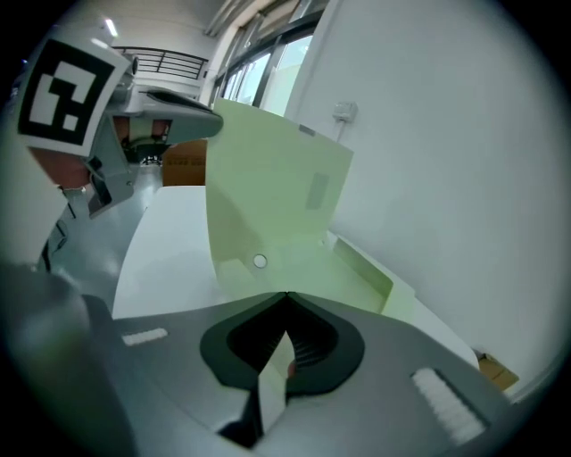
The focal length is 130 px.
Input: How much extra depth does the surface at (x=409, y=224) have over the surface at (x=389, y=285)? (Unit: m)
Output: 0.135 m
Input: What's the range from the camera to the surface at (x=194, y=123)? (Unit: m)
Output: 0.093 m
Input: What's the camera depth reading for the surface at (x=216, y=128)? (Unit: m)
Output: 0.116 m
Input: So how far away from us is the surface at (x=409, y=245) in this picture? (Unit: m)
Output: 0.379 m
